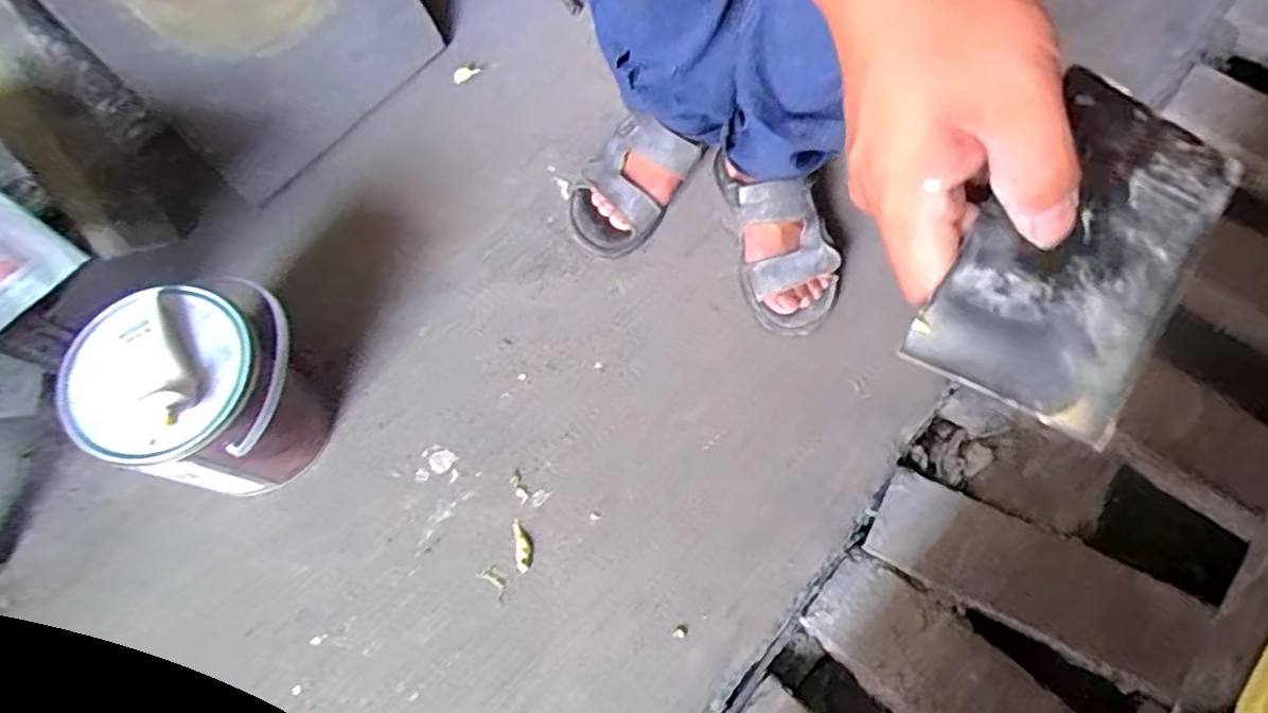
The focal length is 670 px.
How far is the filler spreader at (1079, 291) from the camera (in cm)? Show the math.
Endpoints: (1149, 106), (999, 400)
Actual span ≈ 11.6 cm
Apparent span = √((1149 - 999)² + (400 - 106)²) = 330 px
Depth = focal length × actual span / apparent span = 670 × 11.6 / 330 = 23.6 cm
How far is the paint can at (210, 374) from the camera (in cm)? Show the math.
Endpoints: (56, 412), (332, 412)
Actual span ≈ 25.4 cm
Apparent span = 332 - 56 = 276 px
Depth = focal length × actual span / apparent span = 670 × 25.4 / 276 = 61.7 cm
